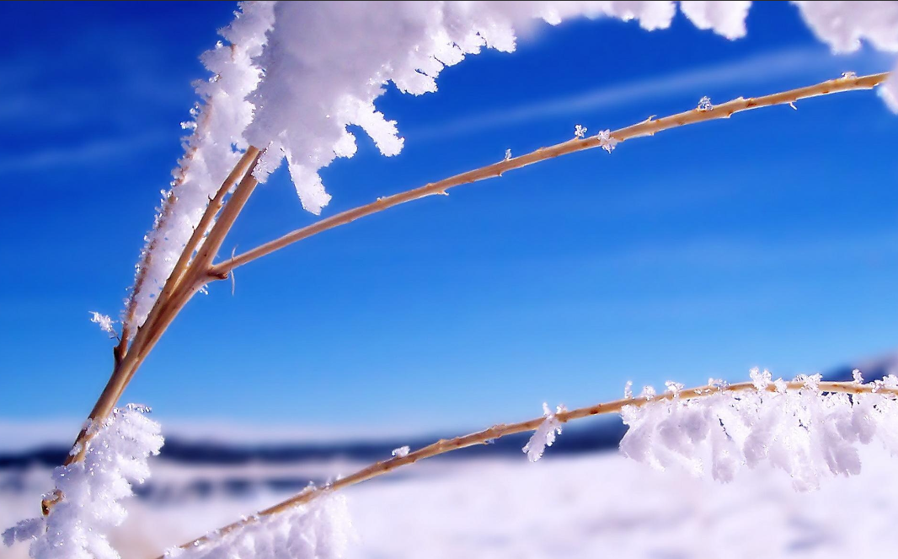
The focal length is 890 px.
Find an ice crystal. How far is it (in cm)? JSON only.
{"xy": [543, 433], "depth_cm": 15.8}
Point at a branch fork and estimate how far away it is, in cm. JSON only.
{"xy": [231, 205], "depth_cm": 16.1}
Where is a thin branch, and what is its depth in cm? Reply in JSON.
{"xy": [549, 153], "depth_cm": 15.5}
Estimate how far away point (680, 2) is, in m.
0.111
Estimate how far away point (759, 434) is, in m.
0.154
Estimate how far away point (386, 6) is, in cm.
12.3
